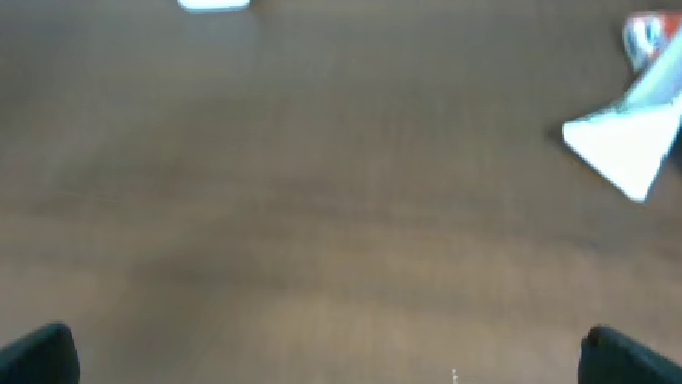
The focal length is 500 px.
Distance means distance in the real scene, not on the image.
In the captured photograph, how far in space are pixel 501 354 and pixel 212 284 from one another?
214 mm

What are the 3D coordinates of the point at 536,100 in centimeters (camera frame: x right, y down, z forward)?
(18.1, -8.5, 46.5)

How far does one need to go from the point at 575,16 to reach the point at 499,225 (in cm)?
27.9

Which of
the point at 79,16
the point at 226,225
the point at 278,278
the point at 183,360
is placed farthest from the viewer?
the point at 79,16

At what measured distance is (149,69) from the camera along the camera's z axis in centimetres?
52.5

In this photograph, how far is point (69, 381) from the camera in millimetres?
94

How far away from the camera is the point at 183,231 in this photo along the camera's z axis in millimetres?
411

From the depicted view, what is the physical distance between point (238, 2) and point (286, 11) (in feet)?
0.199

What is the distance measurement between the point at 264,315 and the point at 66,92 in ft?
1.121

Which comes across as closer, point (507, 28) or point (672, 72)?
point (672, 72)

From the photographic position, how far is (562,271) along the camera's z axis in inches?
14.66

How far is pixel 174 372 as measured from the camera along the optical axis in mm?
348

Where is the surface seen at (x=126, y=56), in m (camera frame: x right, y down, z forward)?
(-0.240, -0.152, 0.541)

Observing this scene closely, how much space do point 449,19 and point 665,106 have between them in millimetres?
232

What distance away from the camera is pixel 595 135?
40.3 centimetres

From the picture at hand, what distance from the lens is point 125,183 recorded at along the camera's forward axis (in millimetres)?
442

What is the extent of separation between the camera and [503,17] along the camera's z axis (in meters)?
0.534

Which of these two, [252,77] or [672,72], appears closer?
[672,72]

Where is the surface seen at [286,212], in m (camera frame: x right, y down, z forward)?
(-0.046, 0.017, 0.415)

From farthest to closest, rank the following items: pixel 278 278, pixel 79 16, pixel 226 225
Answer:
1. pixel 79 16
2. pixel 226 225
3. pixel 278 278

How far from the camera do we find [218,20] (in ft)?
1.853

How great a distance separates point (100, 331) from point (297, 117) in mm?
246

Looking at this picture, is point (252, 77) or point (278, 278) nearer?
point (278, 278)
